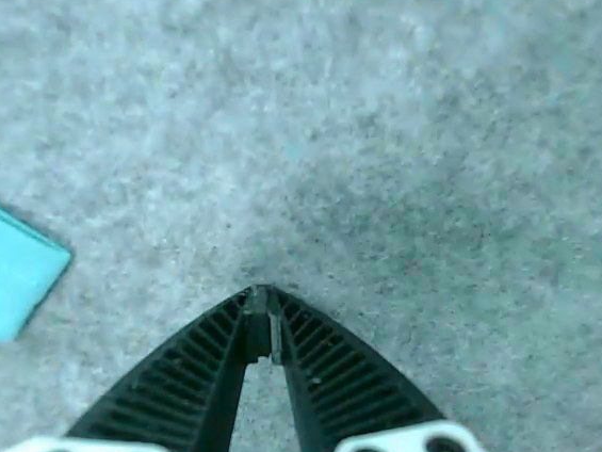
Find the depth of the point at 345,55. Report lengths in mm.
98 millimeters.
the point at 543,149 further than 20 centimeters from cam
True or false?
False.
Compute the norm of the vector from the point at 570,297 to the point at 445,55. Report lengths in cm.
6.9 centimeters.
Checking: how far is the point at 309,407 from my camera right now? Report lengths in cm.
8.9 centimeters.
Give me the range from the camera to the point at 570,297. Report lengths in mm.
123 millimeters.
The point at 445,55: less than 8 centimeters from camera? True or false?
False.
